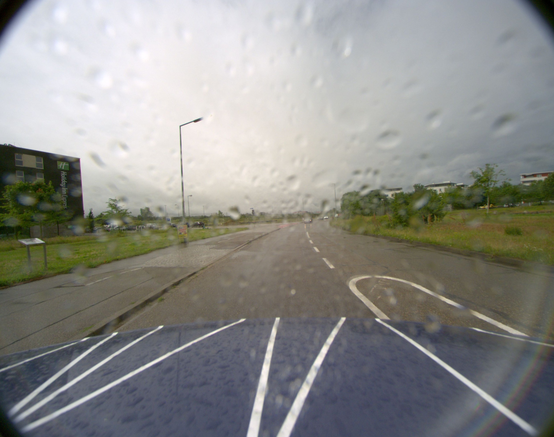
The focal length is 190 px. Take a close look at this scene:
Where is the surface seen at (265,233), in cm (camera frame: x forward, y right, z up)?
(1922, -128, -131)

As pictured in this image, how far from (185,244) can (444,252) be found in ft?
47.3

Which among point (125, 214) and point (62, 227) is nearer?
point (125, 214)

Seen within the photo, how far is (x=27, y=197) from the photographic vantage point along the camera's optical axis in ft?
53.3

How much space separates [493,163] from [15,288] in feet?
108

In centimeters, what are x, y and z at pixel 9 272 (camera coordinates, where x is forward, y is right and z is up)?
(723, -996, -191)

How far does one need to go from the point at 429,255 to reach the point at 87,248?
21.7 meters

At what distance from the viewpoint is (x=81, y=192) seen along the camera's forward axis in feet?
135

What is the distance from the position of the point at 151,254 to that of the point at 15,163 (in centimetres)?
4759

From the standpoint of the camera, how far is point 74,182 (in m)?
40.3

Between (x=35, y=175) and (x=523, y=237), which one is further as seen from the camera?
(x=35, y=175)

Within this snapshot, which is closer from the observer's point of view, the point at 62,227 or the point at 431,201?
the point at 431,201

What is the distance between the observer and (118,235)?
24579 mm

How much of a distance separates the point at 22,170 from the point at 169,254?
48.1 m

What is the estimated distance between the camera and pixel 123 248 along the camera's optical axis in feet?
39.0

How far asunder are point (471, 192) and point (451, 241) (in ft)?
208

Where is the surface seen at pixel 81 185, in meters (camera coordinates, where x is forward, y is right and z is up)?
(41.26, -41.71, 7.47)

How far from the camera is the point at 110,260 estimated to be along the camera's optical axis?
8.04 meters

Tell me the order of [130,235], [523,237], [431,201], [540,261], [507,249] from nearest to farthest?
[540,261], [507,249], [523,237], [431,201], [130,235]

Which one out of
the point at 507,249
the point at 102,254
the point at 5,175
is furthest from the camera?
the point at 5,175

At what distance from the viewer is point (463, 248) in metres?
7.57

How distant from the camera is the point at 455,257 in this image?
738cm

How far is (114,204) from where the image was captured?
29191mm
